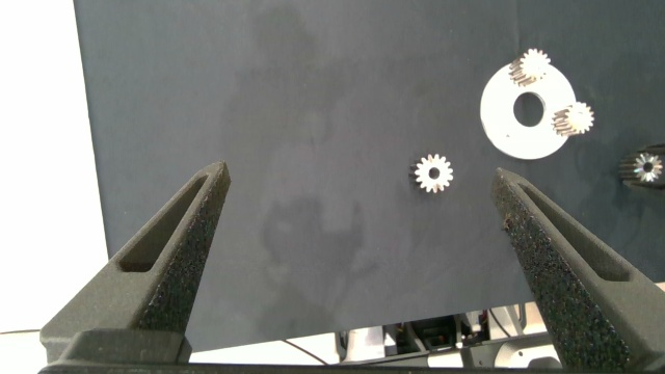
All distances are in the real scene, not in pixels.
Question: what is distance between pixel 450,221 and pixel 167,255
Answer: 17.5 in

Question: Which lies at the greater depth: pixel 167,255 or pixel 480,296?
Answer: pixel 480,296

Question: What's the depth of pixel 450,221 in this frame?
Answer: 18.6 in

Question: If I'm looking through this camera, how far away is pixel 535,76?
Answer: 17.8 in

Question: Identify the one closer to the camera: pixel 561,270 or pixel 329,320.
Answer: pixel 561,270

Question: dist pixel 329,320 to pixel 535,76?
Answer: 17.1 in

Question: Compute the depth of pixel 250,22 in camera coordinates.
Answer: 17.7 in

